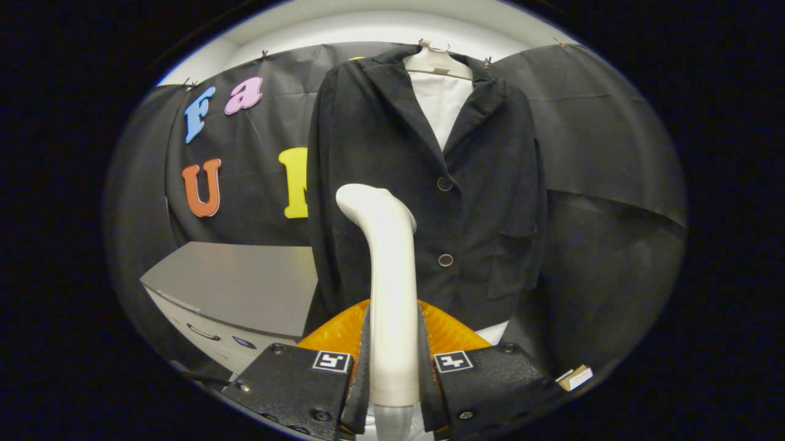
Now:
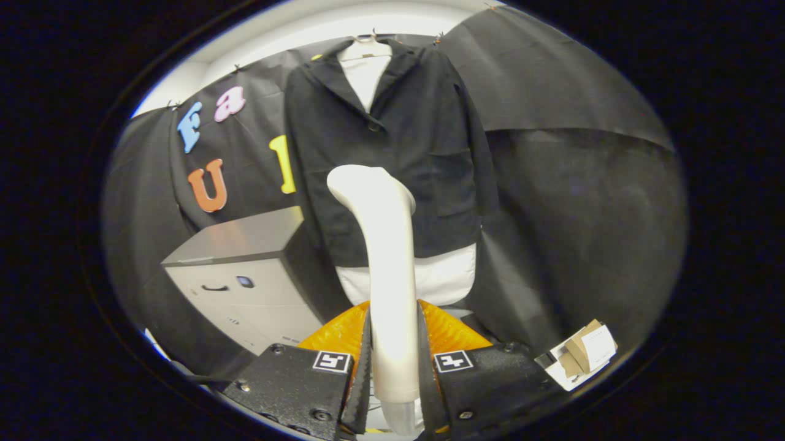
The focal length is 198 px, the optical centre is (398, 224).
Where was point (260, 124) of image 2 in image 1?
[272, 128]
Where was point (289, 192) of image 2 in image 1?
[294, 217]
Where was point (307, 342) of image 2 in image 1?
on the gripper
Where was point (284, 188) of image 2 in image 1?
[288, 212]
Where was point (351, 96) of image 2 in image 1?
[423, 127]
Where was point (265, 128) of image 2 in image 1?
[278, 134]
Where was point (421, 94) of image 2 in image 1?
[505, 147]
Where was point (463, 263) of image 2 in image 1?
[490, 337]
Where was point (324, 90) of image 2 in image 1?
[382, 106]
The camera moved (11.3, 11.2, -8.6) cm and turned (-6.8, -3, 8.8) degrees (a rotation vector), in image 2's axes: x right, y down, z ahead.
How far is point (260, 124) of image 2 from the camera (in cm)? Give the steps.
Match in image 1: (272, 128)
Lens distortion: too large to triangulate
Estimated depth ≈ 62.3 cm
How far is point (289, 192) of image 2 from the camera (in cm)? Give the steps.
Match in image 1: (294, 217)
Lens distortion: too large to triangulate
Estimated depth ≈ 79.9 cm
